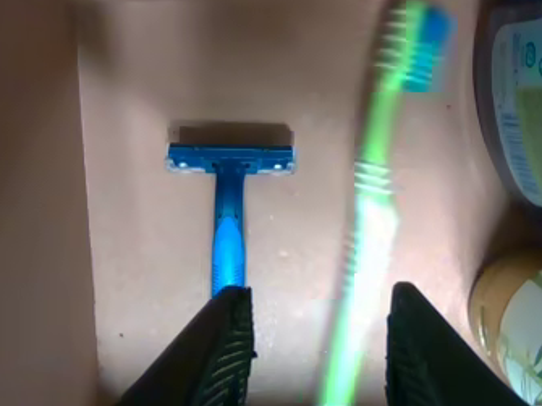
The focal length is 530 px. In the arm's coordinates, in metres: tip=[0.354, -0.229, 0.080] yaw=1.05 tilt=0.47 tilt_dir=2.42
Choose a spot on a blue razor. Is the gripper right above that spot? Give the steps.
Blue razor: pixel (232, 162)
Going straight down, the gripper lands at: (277, 223)
Gap right in the picture ≈ -0.016 m
Gap up in the picture ≈ 0.022 m
Picture right, in the arm's axes = (cos(yaw), sin(yaw)) = (cos(1.05), sin(1.05)) = (0.498, 0.867)
Picture up, in the arm's axes = (-sin(yaw), cos(yaw)) = (-0.867, 0.498)
Move = gap right × picture right + gap up × picture up = -0.016 × (0.498, 0.867) + 0.022 × (-0.867, 0.498) = (-0.027, -0.003) m
New position = tip + move = (0.354, -0.229) + (-0.027, -0.003) = (0.327, -0.232) m
Length of the move = √((-0.027)² + (-0.003)²) = 0.027 m
Lined up (within 0.02 m)? 0.027 ≥ 0.02, so no
